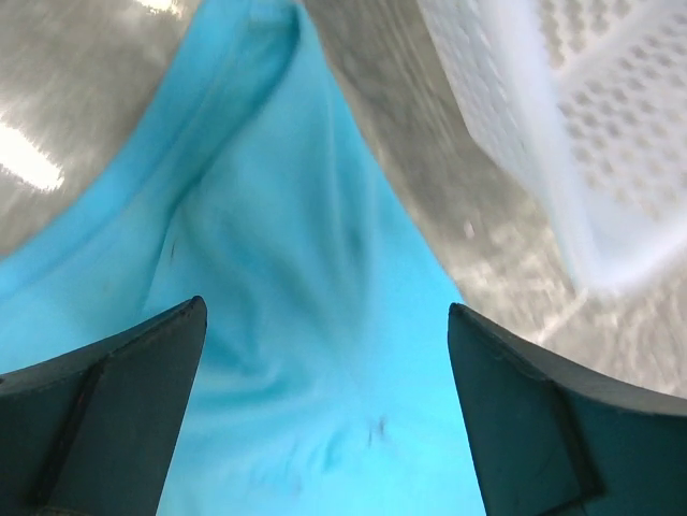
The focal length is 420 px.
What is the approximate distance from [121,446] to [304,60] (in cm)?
16.1

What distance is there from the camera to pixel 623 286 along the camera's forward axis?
0.168 meters

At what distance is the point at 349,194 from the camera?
22.0cm

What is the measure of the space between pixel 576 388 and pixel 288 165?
0.158 metres

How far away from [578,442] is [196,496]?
275 mm

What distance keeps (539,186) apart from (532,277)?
0.172 metres

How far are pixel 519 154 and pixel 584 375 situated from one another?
10.4cm

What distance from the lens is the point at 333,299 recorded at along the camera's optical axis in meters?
0.246

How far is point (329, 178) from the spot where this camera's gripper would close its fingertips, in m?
0.086

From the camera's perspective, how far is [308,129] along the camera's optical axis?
19.7cm

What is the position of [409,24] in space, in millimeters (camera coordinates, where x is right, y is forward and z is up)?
(31, 194, 110)

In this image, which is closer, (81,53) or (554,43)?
(81,53)

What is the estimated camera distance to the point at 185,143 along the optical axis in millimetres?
179

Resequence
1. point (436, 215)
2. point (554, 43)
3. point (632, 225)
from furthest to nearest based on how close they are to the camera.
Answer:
point (436, 215)
point (554, 43)
point (632, 225)

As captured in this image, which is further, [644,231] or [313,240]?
[313,240]

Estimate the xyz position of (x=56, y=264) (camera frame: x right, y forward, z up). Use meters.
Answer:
(-0.123, 0.179, -0.002)

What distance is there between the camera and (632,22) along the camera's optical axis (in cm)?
21.2

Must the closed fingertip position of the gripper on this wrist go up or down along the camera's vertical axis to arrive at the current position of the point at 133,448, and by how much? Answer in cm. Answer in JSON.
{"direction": "down", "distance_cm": 2.7}

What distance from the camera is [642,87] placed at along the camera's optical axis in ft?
0.664

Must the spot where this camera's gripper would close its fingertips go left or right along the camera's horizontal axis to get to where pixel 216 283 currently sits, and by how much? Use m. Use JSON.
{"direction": "left", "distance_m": 0.057}

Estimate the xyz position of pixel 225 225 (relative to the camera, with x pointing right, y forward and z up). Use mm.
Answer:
(-55, 200, 17)

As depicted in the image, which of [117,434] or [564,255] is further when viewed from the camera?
[564,255]

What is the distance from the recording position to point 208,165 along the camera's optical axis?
187 millimetres

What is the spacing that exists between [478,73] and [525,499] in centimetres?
13.8

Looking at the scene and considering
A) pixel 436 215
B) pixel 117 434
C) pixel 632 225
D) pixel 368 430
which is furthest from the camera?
pixel 368 430

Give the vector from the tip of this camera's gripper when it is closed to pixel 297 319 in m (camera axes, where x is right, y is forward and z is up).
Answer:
(-0.019, 0.093, -0.016)

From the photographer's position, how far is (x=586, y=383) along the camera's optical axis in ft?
0.259
